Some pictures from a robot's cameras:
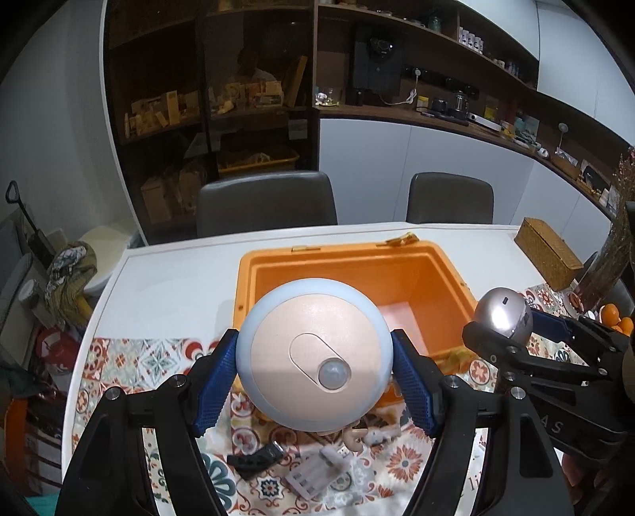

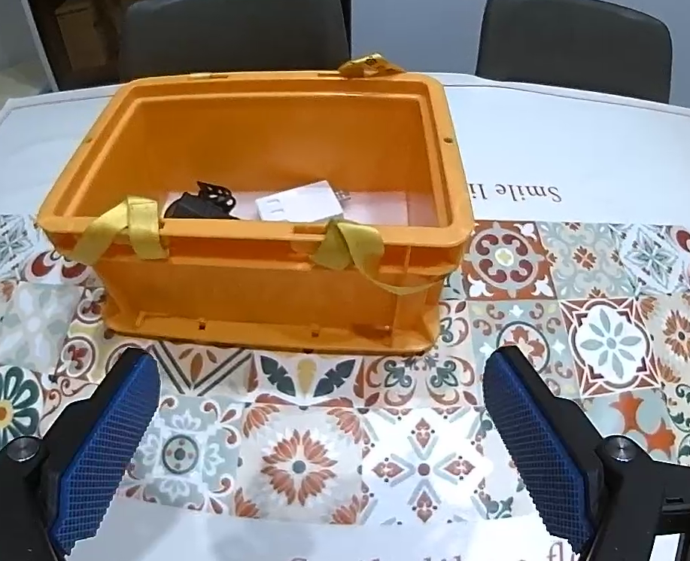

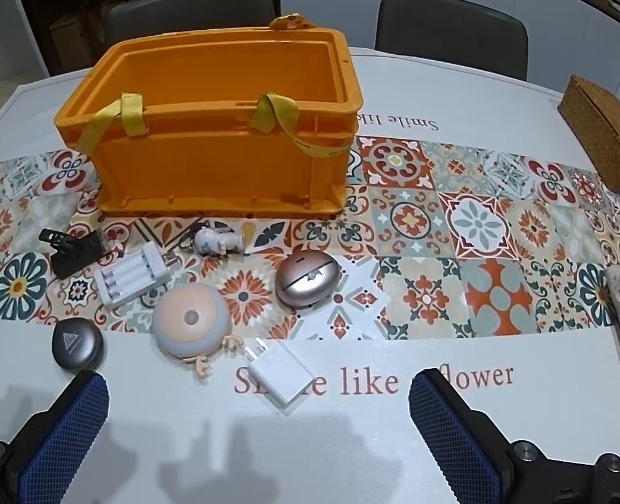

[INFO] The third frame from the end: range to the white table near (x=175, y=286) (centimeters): 46.6
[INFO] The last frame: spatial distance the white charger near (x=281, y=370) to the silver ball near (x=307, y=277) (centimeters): 8.6
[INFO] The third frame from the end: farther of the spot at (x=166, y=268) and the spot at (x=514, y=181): spot at (x=514, y=181)
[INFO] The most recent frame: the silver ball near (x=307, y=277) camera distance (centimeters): 33.0
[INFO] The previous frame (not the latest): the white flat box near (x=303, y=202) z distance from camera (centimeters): 43.6
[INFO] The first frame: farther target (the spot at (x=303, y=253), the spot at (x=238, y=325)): spot at (x=303, y=253)
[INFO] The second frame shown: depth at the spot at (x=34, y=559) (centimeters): 5.2
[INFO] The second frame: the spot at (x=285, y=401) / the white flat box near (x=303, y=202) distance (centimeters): 18.8
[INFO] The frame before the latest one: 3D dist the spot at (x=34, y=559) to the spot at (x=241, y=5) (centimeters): 74.7
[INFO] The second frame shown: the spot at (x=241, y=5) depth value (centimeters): 62.0
